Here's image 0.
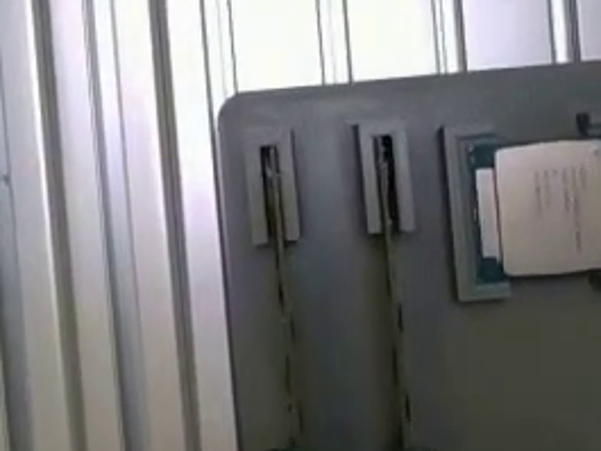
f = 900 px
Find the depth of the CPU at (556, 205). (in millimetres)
Approx. 287mm
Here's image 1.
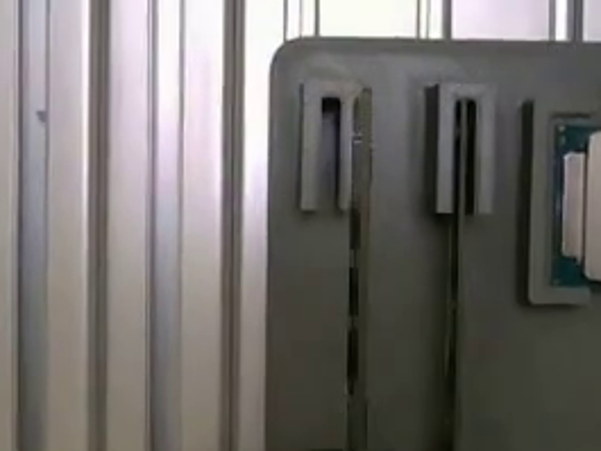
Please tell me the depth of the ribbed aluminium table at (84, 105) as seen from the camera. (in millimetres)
Approx. 266mm
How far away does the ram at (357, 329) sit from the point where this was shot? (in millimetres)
Approx. 266mm
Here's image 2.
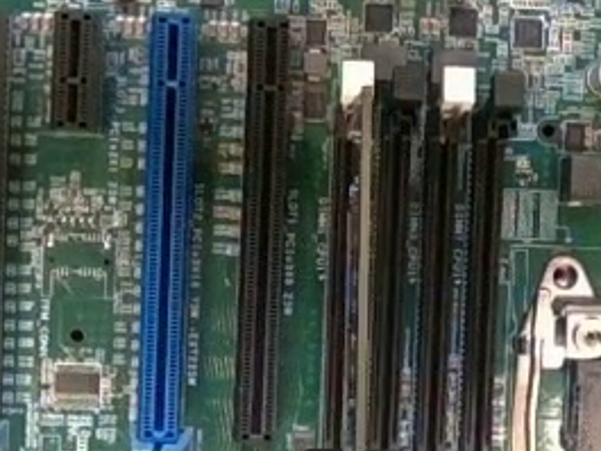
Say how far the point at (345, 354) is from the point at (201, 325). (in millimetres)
Approx. 32mm
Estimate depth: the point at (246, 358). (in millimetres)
Approx. 189mm
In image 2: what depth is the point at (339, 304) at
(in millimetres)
Approx. 196mm
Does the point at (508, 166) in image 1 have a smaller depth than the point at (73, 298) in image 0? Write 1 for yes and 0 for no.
1
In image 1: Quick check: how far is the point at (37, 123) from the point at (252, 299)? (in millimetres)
Approx. 84mm
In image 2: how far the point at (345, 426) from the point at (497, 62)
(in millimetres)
Approx. 87mm
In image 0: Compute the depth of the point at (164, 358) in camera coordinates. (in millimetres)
Approx. 304mm
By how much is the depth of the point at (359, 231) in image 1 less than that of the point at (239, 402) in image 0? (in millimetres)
42mm
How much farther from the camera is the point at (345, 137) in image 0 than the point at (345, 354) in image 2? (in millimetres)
102mm
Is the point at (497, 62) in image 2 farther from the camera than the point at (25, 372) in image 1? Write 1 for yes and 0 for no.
0
